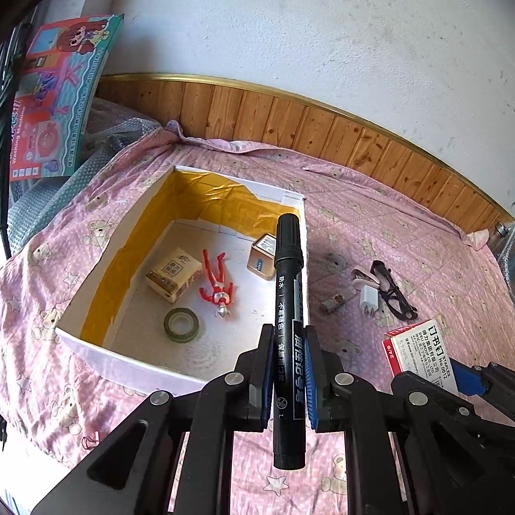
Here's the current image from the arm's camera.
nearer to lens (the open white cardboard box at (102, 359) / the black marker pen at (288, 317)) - The black marker pen
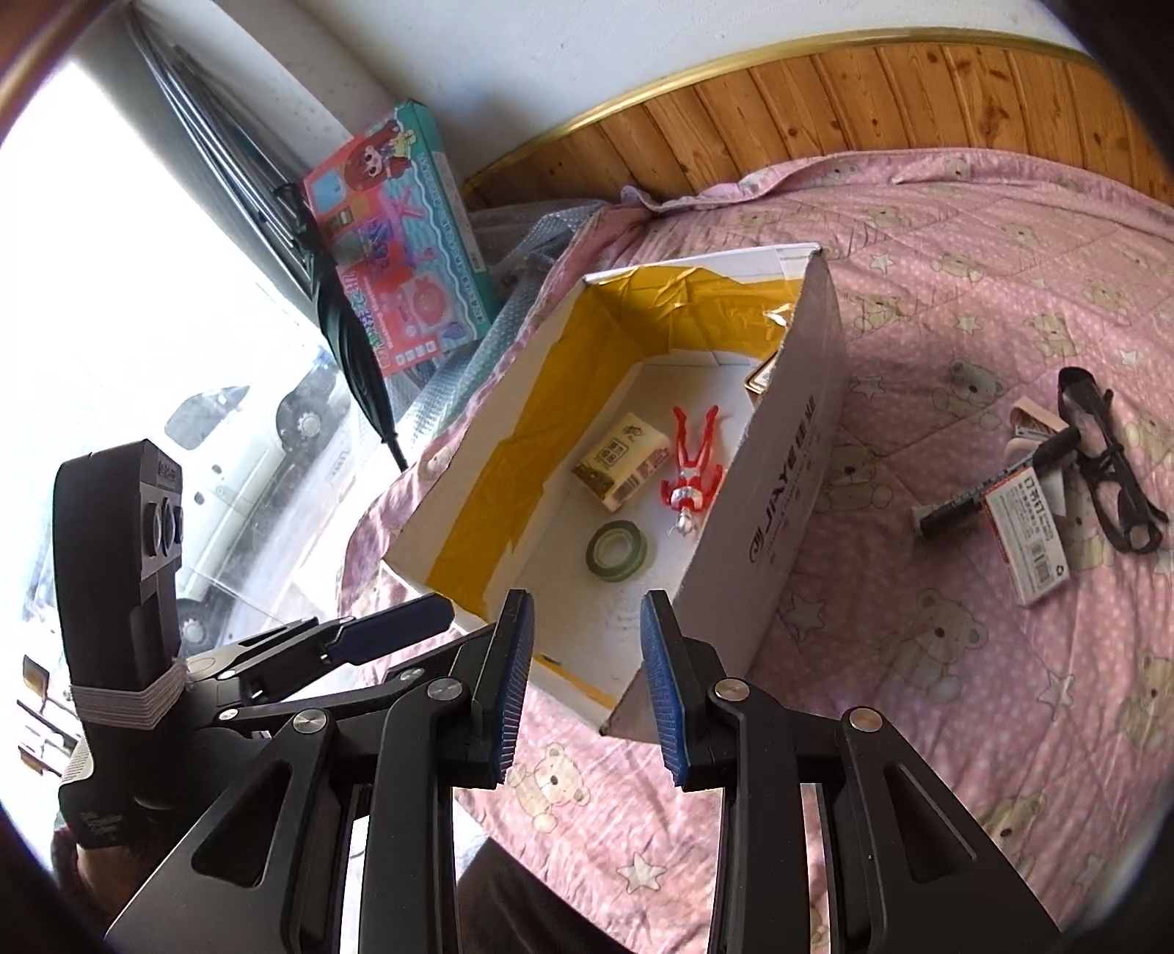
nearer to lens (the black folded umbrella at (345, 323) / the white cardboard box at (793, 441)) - The white cardboard box
